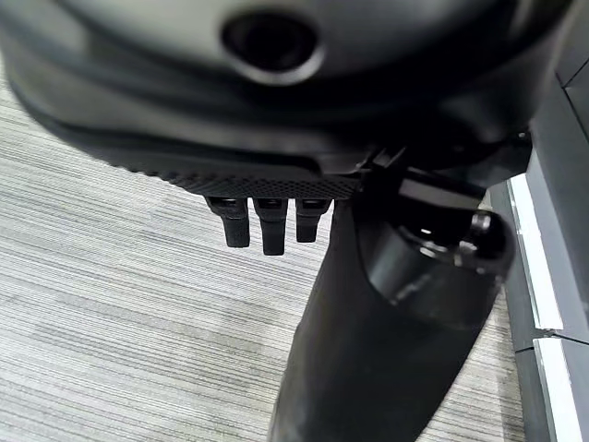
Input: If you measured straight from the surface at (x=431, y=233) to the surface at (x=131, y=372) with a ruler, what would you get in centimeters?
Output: approx. 62.3 cm
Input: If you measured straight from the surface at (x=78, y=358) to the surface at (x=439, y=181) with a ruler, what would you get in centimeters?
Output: approx. 68.0 cm
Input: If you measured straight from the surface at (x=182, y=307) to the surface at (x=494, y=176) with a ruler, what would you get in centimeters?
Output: approx. 62.1 cm
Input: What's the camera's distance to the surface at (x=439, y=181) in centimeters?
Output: approx. 6.6 cm
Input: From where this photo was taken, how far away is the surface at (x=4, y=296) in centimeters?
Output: approx. 57.0 cm
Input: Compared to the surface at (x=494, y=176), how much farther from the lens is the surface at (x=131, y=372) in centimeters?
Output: approx. 45.3 cm
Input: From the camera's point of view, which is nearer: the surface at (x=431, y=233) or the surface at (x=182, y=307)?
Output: the surface at (x=431, y=233)
